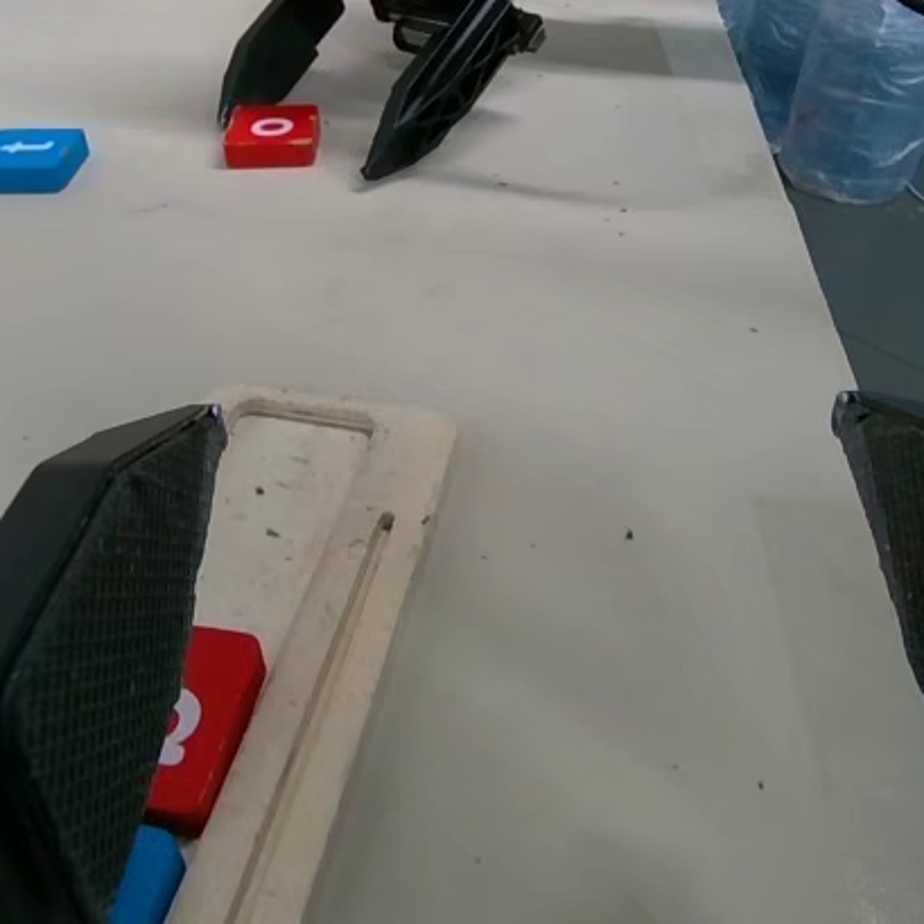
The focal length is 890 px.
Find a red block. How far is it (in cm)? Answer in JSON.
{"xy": [213, 710], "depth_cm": 14.1}
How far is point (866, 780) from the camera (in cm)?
14.4
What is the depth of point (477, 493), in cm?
19.4
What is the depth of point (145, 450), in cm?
8.3
